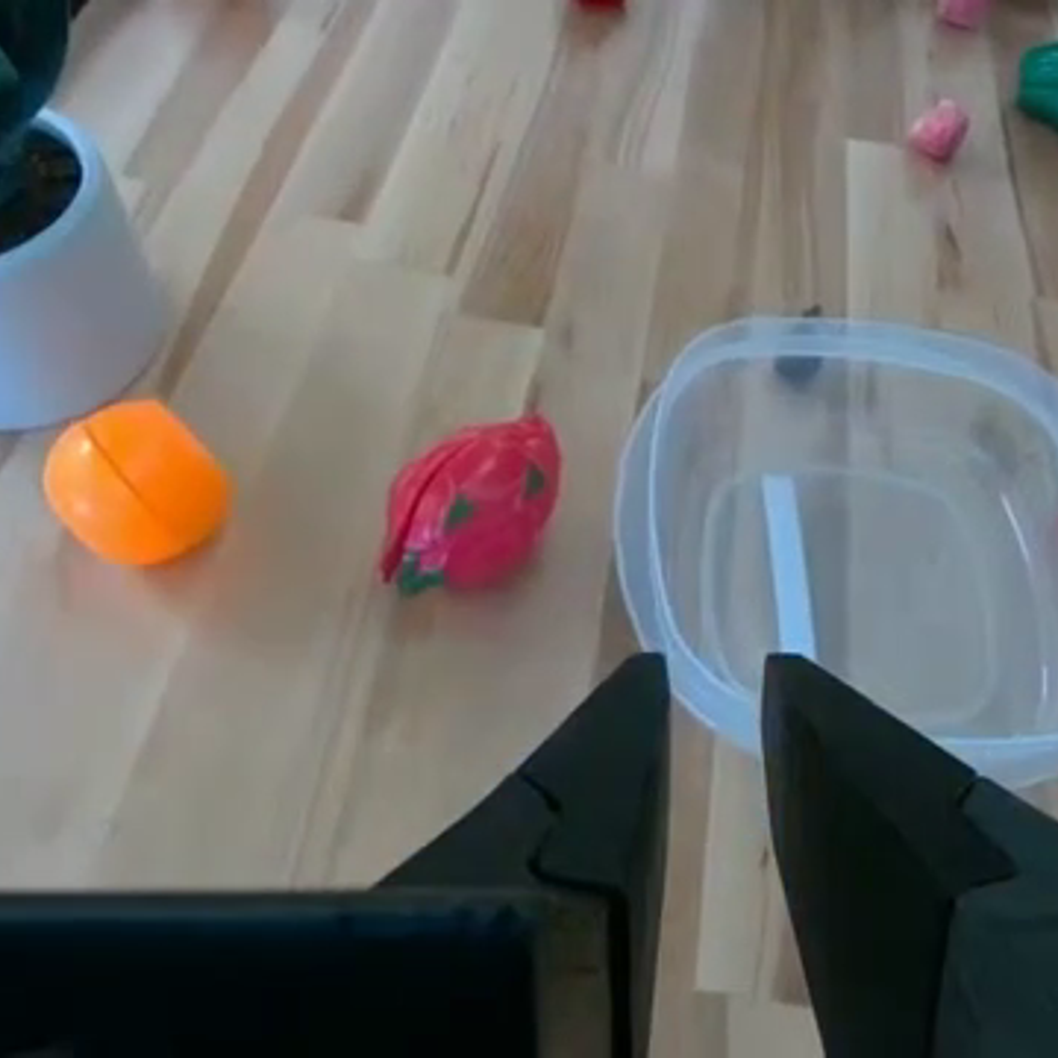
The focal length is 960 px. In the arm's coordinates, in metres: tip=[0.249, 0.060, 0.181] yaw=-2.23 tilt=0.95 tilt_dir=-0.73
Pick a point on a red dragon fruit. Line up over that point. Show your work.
Red dragon fruit: pixel (477, 489)
Going straight down, the gripper lands at: (615, 993)
Gap right in the picture ≈ -0.050 m
Gap up in the picture ≈ 0.138 m
Picture right, in the arm's axes = (cos(yaw), sin(yaw)) = (cos(-2.23), sin(-2.23)) = (-0.612, -0.790)
Picture up, in the arm's axes = (-sin(yaw), cos(yaw)) = (0.790, -0.612)
Move = gap right × picture right + gap up × picture up = -0.050 × (-0.612, -0.790) + 0.138 × (0.790, -0.612) = (0.140, -0.045) m
Goal = tip + move = (0.249, 0.060) + (0.140, -0.045) = (0.389, 0.015) m
Distance to move = √(0.140² + (-0.045)²) = 0.147 m
Lined up before moving (within 0.02 m)? 0.147 ≥ 0.02, so no
